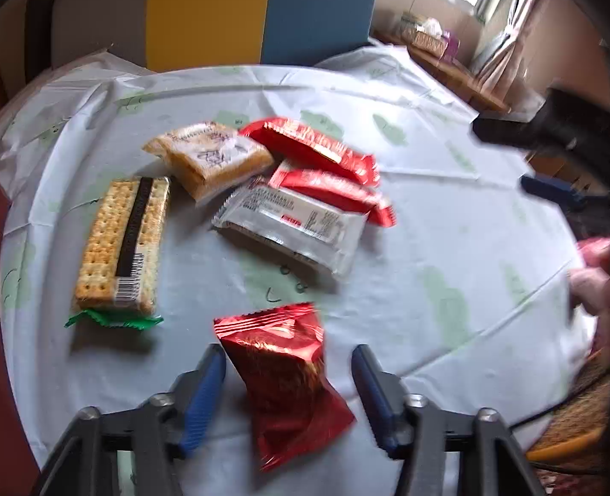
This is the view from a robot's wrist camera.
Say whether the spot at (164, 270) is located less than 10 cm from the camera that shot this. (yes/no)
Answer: no
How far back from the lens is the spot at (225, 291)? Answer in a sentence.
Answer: That's 13.9 cm.
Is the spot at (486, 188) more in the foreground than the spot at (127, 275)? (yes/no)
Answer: no
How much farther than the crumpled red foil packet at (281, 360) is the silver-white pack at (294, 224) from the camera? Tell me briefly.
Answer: Around 6.4 cm deeper.
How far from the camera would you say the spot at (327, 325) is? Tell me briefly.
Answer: Somewhere near 14.3 cm.
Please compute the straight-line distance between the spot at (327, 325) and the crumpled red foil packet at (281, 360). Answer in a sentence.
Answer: That's roughly 5.3 cm.
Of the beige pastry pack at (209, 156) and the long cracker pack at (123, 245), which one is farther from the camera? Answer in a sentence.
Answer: That's the beige pastry pack.
